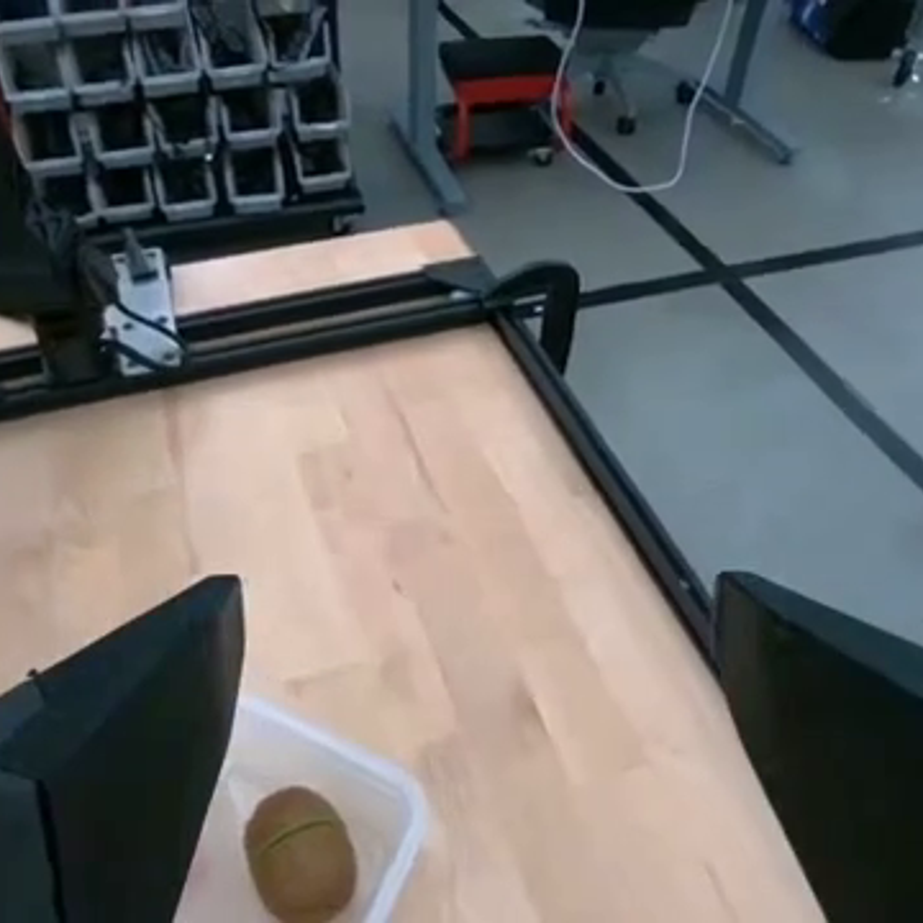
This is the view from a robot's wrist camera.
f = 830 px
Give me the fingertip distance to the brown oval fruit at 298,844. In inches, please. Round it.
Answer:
I estimate 14 in.
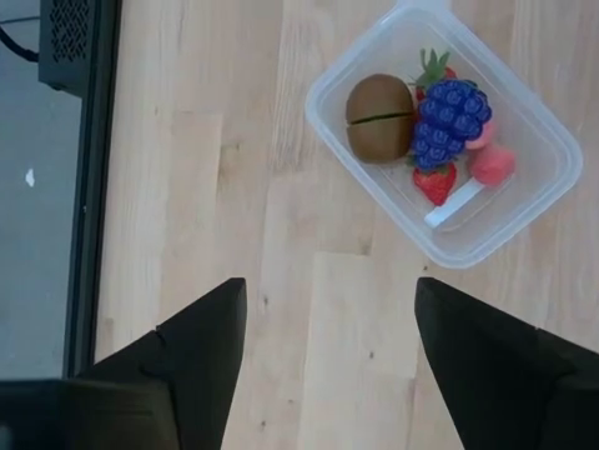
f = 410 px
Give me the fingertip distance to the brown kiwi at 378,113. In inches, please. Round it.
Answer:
I estimate 8 in.
